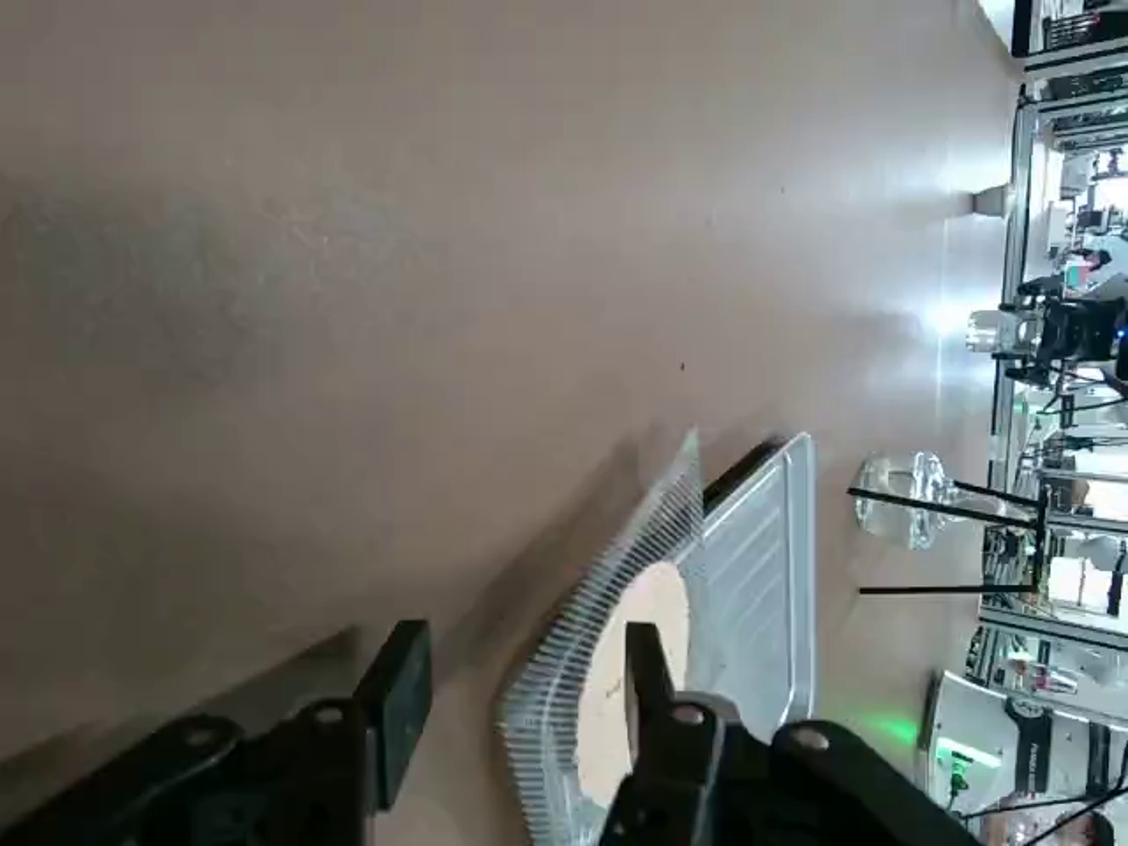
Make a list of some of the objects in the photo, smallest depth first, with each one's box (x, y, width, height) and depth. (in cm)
1. beige round disc: [576, 562, 113, 245]; 24.4 cm
2. clear plastic container: [966, 310, 76, 44]; 83.5 cm

